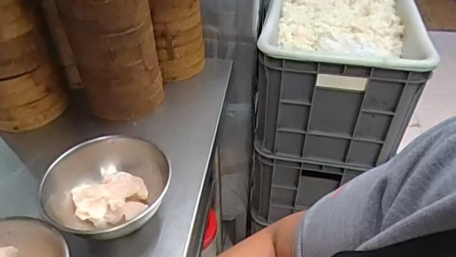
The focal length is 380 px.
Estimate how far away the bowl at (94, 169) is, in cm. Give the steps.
Endpoints: (39, 186), (169, 185)
Real size: about 17.8 cm
Size in the image = sqrt((169 - 39)^2 + (186 - 185)^2) = 130 px
Distance from the camera = focal length * real size / size in the image = 380 * 17.8 / 130 = 52.0 cm
